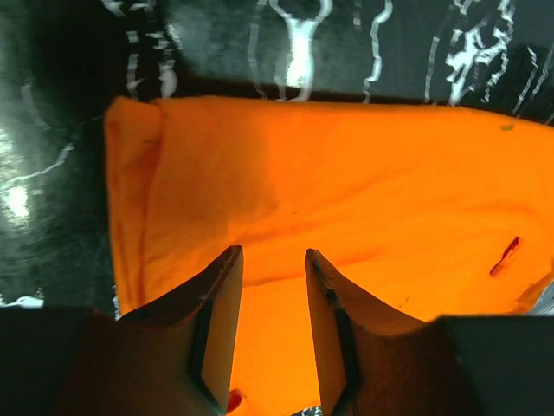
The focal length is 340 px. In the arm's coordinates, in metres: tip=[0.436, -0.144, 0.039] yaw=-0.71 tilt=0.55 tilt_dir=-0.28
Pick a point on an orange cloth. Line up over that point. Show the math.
Orange cloth: pixel (414, 197)
Where the gripper would land: (250, 224)
Error right in the image ≈ 0.113 m
Error up in the image ≈ -0.018 m (measured in the arm's xy plane; from this camera angle, the point appears above the landing spot)
Image right, in the arm's axes = (cos(yaw), sin(yaw)) = (cos(-0.71), sin(-0.71)) = (0.758, -0.652)
Image up, in the arm's axes = (-sin(yaw), cos(yaw)) = (0.652, 0.758)
Move = error right · image right + error up · image up = 0.113 · (0.758, -0.652) + (-0.018) · (0.652, 0.758) = (0.074, -0.087) m
Goal = tip + move = (0.436, -0.144) + (0.074, -0.087) = (0.510, -0.231) m
Length of the move = √(0.074² + (-0.087)²) = 0.114 m
Lined up before moving (within 0.02 m)? 0.114 ≥ 0.02, so no
